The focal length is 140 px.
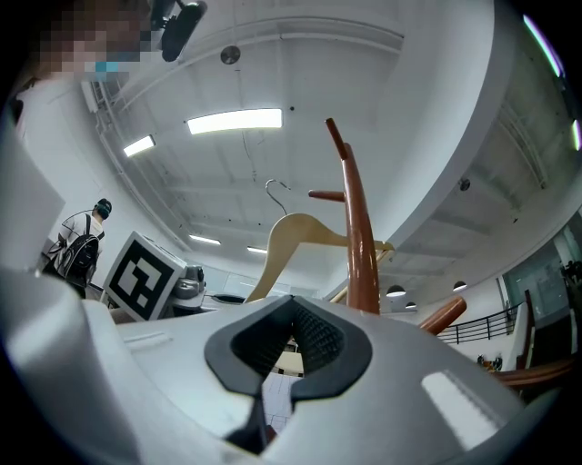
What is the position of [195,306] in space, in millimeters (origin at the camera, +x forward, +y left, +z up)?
(90, 84, -65)

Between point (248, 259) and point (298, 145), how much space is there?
4050 millimetres

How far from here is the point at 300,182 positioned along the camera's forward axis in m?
2.739

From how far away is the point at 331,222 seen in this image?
3.471 meters

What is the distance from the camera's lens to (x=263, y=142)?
2.169m

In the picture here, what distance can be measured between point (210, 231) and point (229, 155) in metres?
3.324

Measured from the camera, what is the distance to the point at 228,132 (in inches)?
80.24

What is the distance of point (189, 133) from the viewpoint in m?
2.044

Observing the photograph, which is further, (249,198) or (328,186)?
(249,198)

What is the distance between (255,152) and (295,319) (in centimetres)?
283.5

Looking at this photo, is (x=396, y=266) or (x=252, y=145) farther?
(x=396, y=266)

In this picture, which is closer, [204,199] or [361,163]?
[361,163]

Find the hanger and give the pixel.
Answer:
(293, 234)

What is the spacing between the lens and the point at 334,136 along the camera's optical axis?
24.1cm

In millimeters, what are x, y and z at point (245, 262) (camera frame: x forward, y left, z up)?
(4692, 1792, -1193)

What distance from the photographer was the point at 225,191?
3.224 metres

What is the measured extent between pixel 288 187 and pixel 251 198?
1.069m

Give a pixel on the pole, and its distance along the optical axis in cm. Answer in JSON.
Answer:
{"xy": [360, 238], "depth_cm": 14.4}

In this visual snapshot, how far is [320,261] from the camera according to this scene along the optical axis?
15.440 feet
